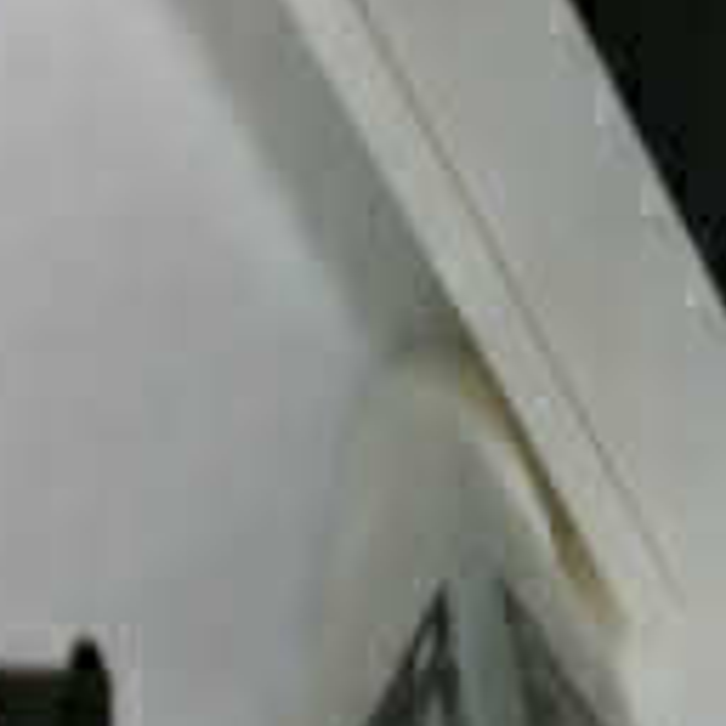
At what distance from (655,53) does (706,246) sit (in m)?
0.022

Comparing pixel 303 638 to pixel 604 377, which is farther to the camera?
pixel 303 638

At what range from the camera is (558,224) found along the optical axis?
0.401 ft

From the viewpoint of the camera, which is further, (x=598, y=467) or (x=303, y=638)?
(x=303, y=638)

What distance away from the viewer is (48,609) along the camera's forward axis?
0.154 m

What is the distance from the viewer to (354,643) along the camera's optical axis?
0.368 ft

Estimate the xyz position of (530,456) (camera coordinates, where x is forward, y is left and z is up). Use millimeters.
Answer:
(133, -25, -8)

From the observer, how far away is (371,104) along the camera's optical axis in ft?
0.388

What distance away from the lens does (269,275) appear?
5.80 inches

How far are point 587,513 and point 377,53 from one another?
48 millimetres

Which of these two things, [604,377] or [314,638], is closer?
[604,377]

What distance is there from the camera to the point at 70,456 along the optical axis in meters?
0.150

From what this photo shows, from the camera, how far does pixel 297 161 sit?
5.70 inches

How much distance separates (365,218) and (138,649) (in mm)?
56

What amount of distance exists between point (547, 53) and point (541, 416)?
29 millimetres

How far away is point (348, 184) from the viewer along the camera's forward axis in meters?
0.146

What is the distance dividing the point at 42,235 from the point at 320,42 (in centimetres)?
5.4

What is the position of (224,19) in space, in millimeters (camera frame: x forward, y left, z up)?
(141, 22, 30)

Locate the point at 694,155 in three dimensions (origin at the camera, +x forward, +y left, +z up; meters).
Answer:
(0.150, -0.057, 0.020)

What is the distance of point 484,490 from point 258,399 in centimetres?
5.2

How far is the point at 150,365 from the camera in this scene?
5.85 inches
